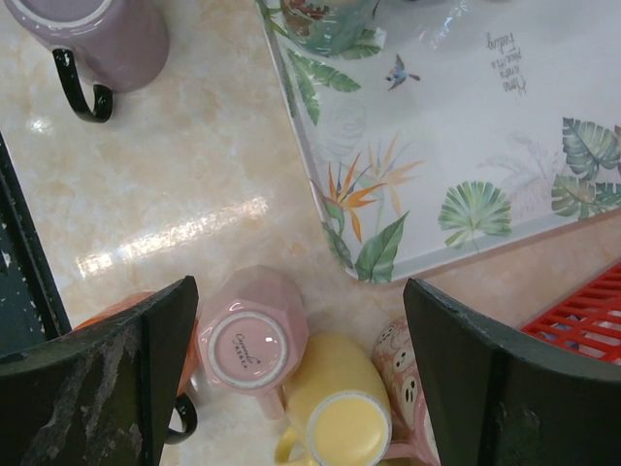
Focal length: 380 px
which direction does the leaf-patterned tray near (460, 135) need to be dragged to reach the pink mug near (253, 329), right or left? left
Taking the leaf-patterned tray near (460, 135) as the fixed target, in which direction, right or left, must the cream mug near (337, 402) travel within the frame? right
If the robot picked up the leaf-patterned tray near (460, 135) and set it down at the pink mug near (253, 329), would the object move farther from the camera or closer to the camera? closer
